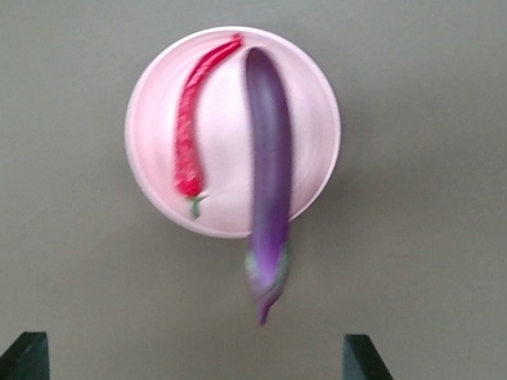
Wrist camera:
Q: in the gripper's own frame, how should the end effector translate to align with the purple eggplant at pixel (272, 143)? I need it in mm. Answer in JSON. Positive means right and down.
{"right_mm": 46, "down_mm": -50}
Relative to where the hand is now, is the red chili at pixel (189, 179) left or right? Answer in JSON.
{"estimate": "left"}
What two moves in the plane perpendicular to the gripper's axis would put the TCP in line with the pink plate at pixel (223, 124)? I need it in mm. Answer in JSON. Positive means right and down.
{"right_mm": 4, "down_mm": -65}
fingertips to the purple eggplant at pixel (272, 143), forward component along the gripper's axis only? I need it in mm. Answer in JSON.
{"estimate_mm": 268}
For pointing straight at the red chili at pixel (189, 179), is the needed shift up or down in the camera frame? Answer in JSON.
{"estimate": "up"}
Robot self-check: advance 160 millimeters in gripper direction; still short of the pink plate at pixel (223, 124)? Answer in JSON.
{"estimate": true}
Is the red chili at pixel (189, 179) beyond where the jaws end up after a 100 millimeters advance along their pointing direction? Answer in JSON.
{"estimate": true}
